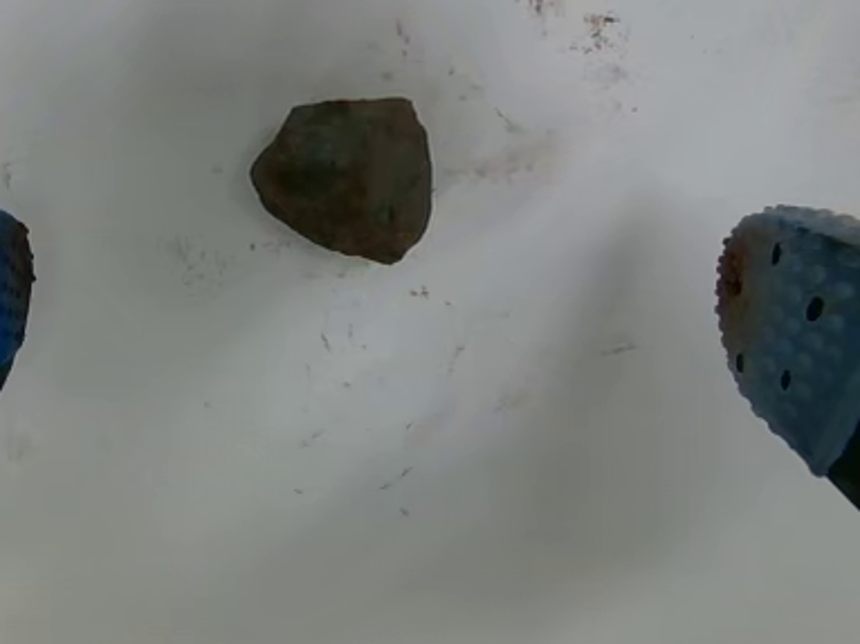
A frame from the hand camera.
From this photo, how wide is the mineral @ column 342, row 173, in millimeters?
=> About 26 mm.
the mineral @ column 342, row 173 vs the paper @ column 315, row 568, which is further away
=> The paper.
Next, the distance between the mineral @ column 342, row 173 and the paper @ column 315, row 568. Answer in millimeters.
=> About 95 mm.
